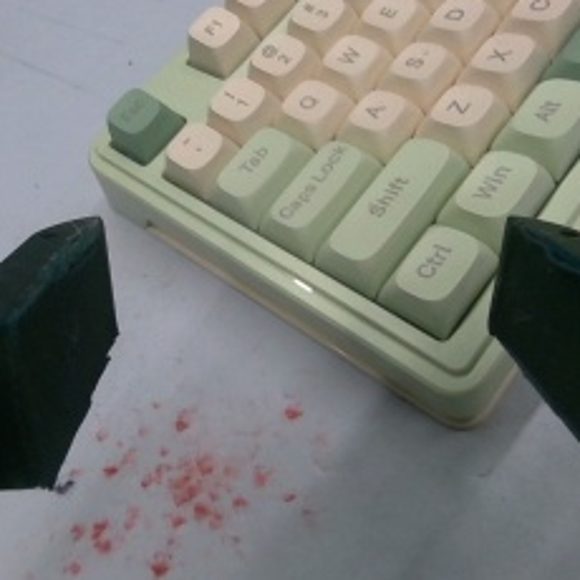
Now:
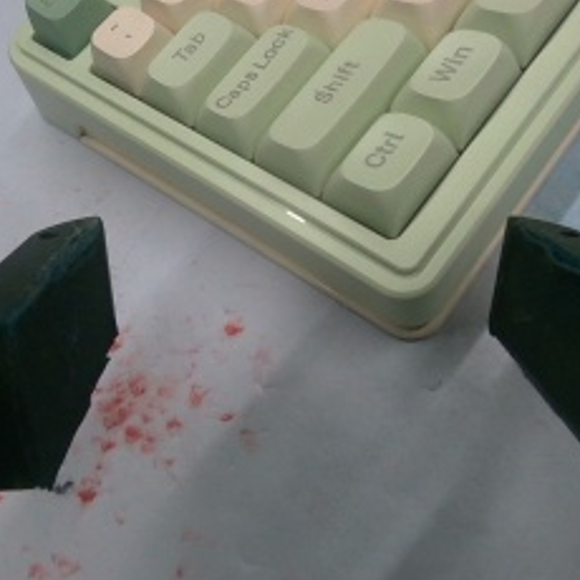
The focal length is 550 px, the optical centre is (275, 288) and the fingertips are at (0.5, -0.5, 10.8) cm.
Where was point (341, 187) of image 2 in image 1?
[395, 293]
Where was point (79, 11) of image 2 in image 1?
[154, 126]
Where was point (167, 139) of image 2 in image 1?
[232, 240]
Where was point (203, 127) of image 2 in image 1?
[266, 231]
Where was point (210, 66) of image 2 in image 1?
[273, 178]
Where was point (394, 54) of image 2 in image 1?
[440, 172]
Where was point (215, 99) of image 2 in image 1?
[278, 209]
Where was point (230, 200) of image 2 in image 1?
[292, 298]
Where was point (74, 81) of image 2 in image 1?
[146, 184]
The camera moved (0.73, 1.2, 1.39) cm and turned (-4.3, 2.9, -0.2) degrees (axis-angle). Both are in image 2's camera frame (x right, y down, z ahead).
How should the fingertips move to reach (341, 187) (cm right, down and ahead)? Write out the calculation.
Match in image 1: (395, 293)
Lens distortion: small
Without the rotation = (395, 293) rotated by (4.3, -2.9, 0.2) degrees = (366, 252)
Parallax in y = 252 − 187 = 65 px
Pixels from centre = 252 − 288 = -36 px
Depth = (focal length × move down − pixels from centre × move ahead) ÷ parallax = (550 × 1.2 − (-36) × 1.39) ÷ 65 = (660 − (-50.04)) ÷ 65 = 710.04 ÷ 65 = 10.9 cm
Right of the camera = (x − centre x) × depth ÷ focal length = (341 − 275) × 10.9 ÷ 550 = 1.3 cm
Down from the camera = (y − centre y) × depth ÷ focal length = (187 − 288) × 10.9 ÷ 550 = -2.0 cm
From the fingertips = (right, down, depth) − fingertips = (1.3, -2.0, 10.9) − (0.5, -0.5, 10.8) = (0.8, -1.5, 0.1) cm
Between the fingers? maybe
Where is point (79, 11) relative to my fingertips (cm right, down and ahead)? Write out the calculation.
Match in image 1: (154, 126)
Lens distortion: small
Without the rotation = (154, 126) rotated by (4.3, -2.9, 0.2) degrees = (122, 77)
Parallax in y = 77 − 11 = 66 px
Pixels from centre = 77 − 288 = -211 px
Depth = (focal length × move down − pixels from centre × move ahead) ÷ parallax = (550 × 1.2 − (-211) × 1.39) ÷ 66 = (660 − (-293.29)) ÷ 66 = 953.29 ÷ 66 = 14.4 cm
Right of the camera = (x − centre x) × depth ÷ focal length = (79 − 275) × 14.4 ÷ 550 = -5.1 cm
Down from the camera = (y − centre y) × depth ÷ focal length = (11 − 288) × 14.4 ÷ 550 = -7.3 cm
From the fingertips = (right, down, depth) − fingertips = (-5.1, -7.3, 14.4) − (0.5, -0.5, 10.8) = (-5.6, -6.8, 3.6) cm
Between the fingers? no
